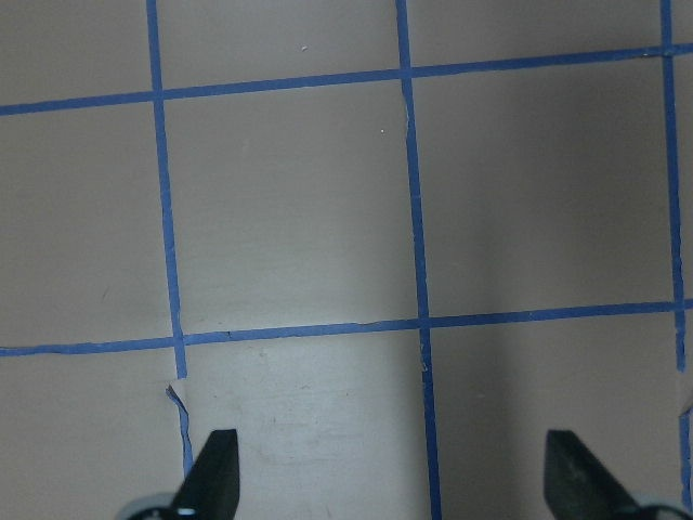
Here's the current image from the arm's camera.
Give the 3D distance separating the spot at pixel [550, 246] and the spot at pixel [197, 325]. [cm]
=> 34.8 cm
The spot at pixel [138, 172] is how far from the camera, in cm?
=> 48.7 cm
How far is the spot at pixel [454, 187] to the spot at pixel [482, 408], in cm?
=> 21.4 cm
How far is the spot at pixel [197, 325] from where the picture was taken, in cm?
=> 49.1 cm
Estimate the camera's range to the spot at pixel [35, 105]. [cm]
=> 48.8 cm
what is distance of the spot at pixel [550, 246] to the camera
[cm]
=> 47.6 cm
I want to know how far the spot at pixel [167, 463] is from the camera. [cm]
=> 49.7 cm
